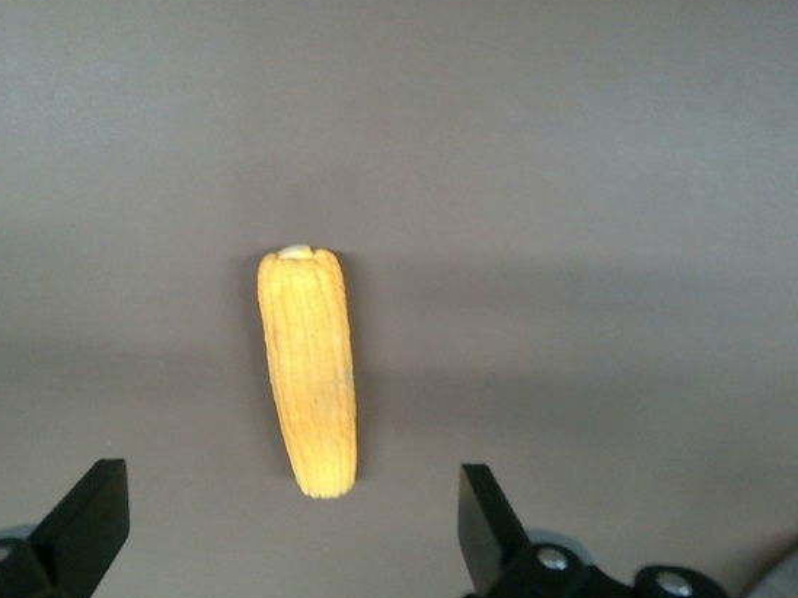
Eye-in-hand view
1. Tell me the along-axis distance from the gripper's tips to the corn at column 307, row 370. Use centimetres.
15.6 cm more.
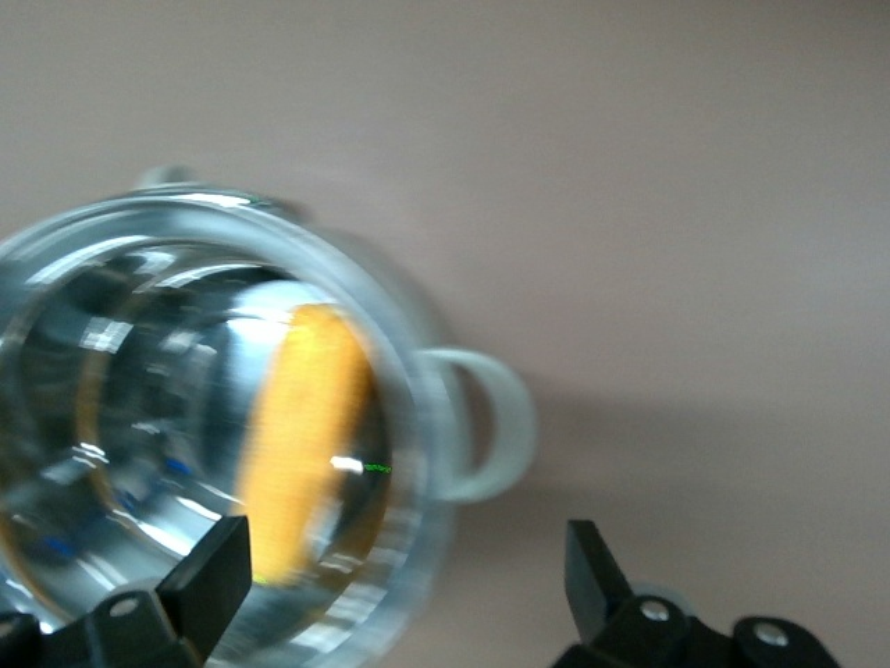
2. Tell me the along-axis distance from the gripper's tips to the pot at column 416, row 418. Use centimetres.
7.2 cm more.
